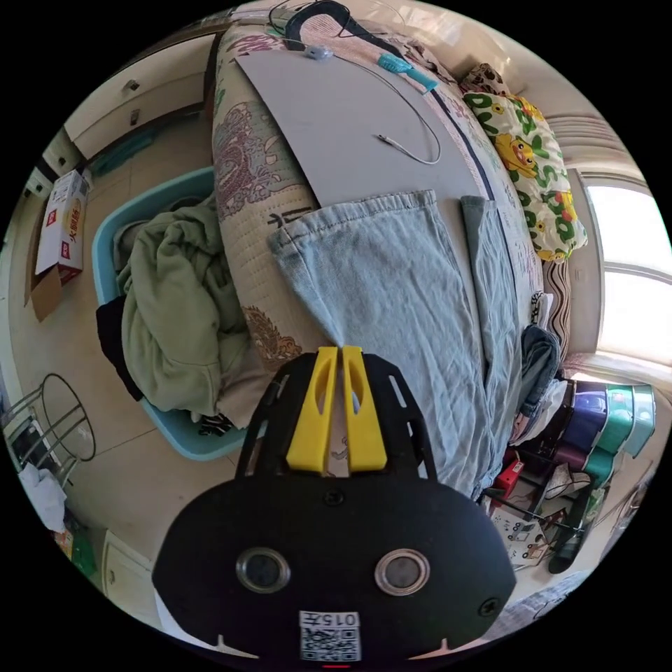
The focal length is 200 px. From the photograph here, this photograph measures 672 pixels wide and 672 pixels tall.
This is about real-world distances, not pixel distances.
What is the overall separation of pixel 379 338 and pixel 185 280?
0.307 m

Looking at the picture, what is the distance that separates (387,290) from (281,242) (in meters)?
0.125

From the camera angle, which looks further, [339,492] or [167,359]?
[167,359]

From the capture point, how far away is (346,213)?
17.9 cm

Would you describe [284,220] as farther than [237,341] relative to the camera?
No

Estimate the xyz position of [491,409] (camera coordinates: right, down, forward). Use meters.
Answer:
(0.417, 0.182, 0.423)

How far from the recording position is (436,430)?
0.296m

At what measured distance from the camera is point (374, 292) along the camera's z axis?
0.209 meters

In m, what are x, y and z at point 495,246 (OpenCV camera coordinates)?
(0.375, -0.231, 0.350)

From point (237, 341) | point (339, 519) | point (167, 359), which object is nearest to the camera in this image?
point (339, 519)

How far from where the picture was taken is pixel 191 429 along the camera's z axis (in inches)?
14.03

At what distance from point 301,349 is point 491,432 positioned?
0.598 meters

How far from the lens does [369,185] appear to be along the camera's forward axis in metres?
0.190

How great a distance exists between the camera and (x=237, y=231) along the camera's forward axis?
0.586 feet

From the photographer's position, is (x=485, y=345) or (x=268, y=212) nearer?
(x=268, y=212)

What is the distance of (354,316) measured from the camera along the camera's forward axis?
20.7 centimetres

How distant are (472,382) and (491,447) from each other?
14.04 inches

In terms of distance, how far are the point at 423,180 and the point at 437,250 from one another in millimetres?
126

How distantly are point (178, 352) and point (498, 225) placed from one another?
77.5cm

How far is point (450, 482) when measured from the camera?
1.132 ft

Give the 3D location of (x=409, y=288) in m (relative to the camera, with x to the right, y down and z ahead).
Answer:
(0.086, -0.067, 0.229)

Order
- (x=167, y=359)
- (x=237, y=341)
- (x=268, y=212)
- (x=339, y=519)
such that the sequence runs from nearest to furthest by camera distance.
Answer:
(x=339, y=519), (x=268, y=212), (x=167, y=359), (x=237, y=341)

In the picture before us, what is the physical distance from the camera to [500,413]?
48.4 centimetres
